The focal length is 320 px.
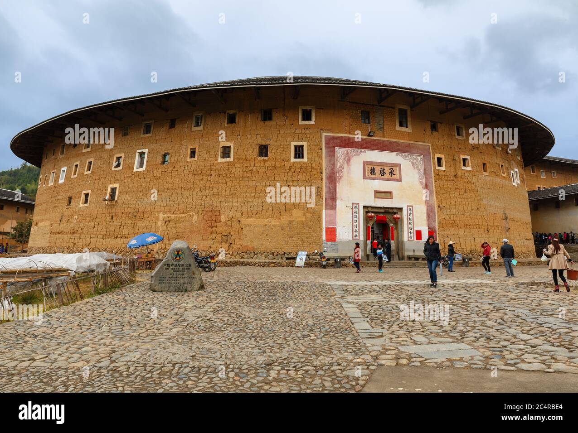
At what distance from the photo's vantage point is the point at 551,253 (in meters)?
8.33

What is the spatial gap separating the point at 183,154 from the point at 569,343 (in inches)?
828

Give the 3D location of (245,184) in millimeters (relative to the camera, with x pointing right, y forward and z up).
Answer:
(-2688, 19810, 1971)

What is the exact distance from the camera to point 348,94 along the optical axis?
20389 mm

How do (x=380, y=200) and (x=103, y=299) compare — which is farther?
(x=380, y=200)

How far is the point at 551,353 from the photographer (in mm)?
3730

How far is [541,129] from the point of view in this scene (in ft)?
76.8

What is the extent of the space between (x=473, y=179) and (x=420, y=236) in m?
6.22

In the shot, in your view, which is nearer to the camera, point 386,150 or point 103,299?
point 103,299

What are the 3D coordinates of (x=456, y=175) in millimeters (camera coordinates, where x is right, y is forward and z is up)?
(11324, 21681, 2809)

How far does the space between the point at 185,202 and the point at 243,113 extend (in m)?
6.84

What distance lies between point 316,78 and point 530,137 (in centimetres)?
1751

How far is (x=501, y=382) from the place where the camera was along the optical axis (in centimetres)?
293

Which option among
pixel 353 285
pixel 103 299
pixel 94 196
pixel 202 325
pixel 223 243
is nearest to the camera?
pixel 202 325

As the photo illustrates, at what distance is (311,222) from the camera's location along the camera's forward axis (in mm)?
19041

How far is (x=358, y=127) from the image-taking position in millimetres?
20401

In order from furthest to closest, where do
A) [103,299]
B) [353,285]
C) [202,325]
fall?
[353,285], [103,299], [202,325]

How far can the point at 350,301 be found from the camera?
24.7 feet

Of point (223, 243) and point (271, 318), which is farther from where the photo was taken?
point (223, 243)

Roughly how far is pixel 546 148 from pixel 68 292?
33.6 meters

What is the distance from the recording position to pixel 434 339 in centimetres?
446

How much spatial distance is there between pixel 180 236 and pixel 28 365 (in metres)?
16.7
